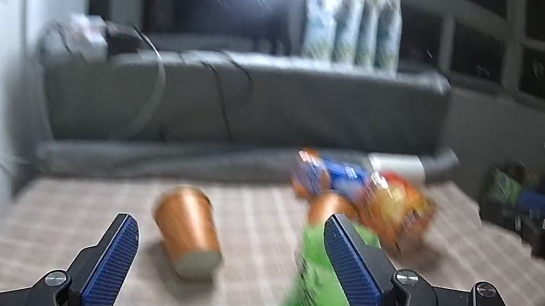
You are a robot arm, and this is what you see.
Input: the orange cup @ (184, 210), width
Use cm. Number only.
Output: 5.7
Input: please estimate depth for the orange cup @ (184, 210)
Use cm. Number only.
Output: 31.5
